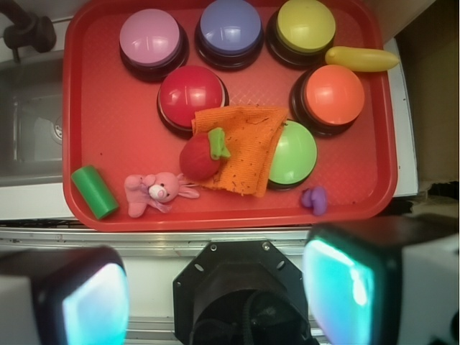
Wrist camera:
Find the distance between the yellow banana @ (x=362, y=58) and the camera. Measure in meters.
~0.260 m
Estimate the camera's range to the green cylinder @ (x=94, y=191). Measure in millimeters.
~258 mm
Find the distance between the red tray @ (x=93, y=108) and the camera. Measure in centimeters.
~28.6 cm
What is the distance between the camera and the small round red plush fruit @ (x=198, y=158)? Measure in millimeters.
~235 mm
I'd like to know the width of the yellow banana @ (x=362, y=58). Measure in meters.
~0.027 m
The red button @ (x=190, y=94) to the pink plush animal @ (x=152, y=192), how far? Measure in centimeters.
~11.1 cm
